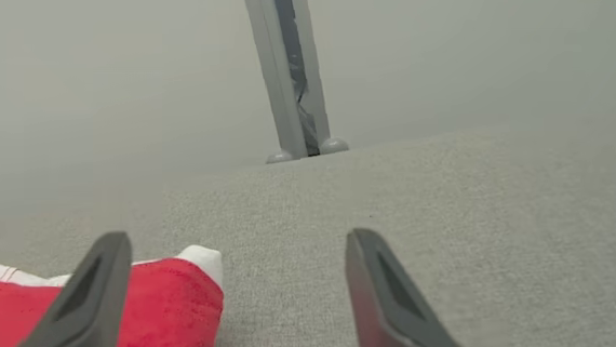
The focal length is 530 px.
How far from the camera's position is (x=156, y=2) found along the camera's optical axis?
2.022 ft

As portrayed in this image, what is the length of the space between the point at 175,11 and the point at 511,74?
41.6 cm

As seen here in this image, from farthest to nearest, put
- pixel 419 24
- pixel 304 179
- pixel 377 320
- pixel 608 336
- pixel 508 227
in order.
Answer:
pixel 419 24, pixel 304 179, pixel 508 227, pixel 608 336, pixel 377 320

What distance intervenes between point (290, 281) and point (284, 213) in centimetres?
7.4

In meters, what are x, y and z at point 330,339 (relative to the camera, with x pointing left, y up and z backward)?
(-0.009, -0.074, -0.245)

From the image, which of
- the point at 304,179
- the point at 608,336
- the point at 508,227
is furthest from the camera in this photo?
the point at 304,179

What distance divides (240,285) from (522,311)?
0.134 m

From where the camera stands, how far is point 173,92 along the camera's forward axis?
67.2cm

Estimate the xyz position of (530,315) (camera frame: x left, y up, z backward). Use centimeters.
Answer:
(-9.3, -6.0, -24.4)

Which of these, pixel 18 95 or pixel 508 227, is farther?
pixel 18 95

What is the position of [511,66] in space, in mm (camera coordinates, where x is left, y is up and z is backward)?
(-244, 130, -685)

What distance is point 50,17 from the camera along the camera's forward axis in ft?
2.015

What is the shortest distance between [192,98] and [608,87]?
513mm

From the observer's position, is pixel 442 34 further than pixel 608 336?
Yes

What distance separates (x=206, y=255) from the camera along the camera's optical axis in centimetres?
24.2

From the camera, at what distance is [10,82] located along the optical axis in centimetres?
64.9

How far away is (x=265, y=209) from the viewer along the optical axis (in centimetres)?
36.1

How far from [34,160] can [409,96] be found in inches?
20.33

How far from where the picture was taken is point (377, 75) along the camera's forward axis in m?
0.686

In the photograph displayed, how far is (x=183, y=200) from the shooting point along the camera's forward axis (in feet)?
1.308

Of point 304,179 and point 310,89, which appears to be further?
point 310,89

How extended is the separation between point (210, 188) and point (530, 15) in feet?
1.494

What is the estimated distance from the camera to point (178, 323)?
0.205 metres
